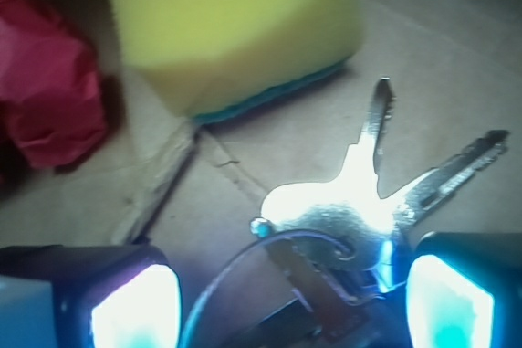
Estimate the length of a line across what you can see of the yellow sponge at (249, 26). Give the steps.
Real size ≈ 5.0 cm
Edge pixels: (117, 26), (361, 26)
Size in pixels = 361 - 117 = 244 px
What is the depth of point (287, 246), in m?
0.078
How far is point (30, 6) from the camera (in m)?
0.066
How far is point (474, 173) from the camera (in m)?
0.075
